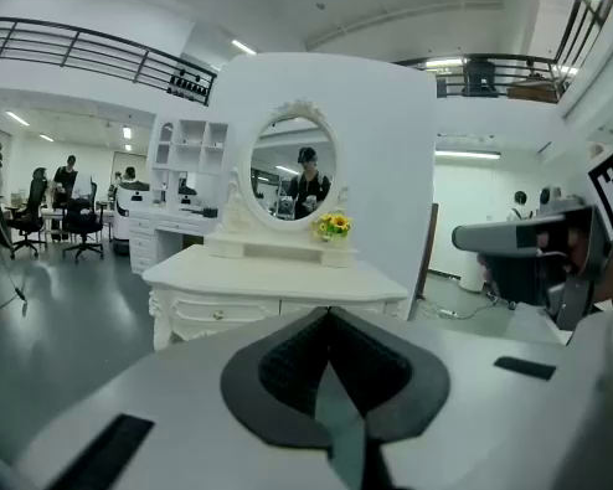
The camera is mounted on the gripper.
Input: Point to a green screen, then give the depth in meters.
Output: I don't see the green screen anywhere in the frame.
Input: Checking: how far is point (x=446, y=117) from my camera right now?
Output: 1.91 m
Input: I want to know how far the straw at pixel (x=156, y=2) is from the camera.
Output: I'd need a view that shows the straw, and this one doesn't.
Input: Find any table. Give the pixel, then the depth in meters.
Output: (x=278, y=283), 0.68 m
Input: Are the camera and point (x=459, y=76) more than 0.7 m apart?
Output: yes
